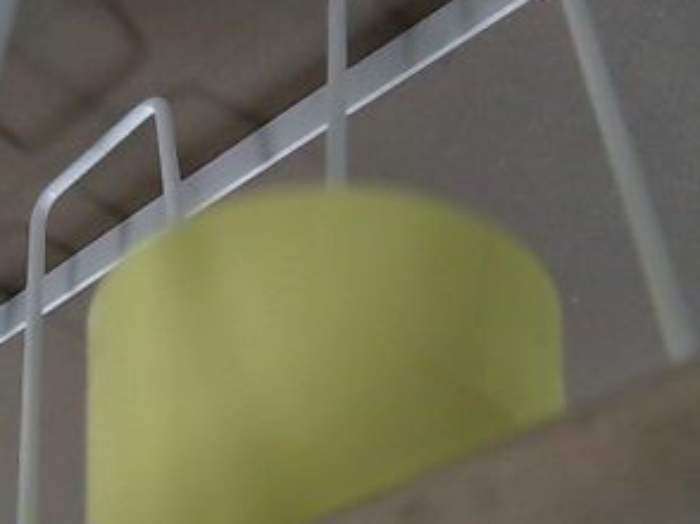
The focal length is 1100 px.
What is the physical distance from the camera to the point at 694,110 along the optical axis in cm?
27.1

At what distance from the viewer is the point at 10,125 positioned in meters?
0.254

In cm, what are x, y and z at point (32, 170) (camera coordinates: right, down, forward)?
(-7.7, -2.2, 26.4)

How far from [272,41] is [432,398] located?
12.0 centimetres

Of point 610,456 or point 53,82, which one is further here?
point 53,82

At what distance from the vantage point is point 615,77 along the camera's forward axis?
0.861 feet

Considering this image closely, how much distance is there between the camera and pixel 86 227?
10.92 inches

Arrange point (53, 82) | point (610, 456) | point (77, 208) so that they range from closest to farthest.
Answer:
point (610, 456)
point (53, 82)
point (77, 208)

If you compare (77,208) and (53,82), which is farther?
(77,208)

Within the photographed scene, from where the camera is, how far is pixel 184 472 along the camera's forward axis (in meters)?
0.146

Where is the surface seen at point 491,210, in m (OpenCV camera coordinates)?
(0.035, -0.013, 0.287)

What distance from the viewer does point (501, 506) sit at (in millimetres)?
78

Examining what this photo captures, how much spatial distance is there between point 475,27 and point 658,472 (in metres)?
0.174

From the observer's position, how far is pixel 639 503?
74 mm

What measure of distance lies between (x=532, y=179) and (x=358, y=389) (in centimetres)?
14.5

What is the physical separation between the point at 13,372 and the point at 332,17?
15.6 cm

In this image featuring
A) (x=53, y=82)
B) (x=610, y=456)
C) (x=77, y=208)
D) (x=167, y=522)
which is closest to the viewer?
(x=610, y=456)

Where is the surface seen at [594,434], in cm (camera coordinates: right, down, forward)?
(1.6, 1.2, 7.6)

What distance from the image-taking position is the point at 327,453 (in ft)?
0.466

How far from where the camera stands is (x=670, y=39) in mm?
257

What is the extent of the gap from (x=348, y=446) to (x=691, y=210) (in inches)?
6.99

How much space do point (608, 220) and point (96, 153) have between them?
0.131 metres
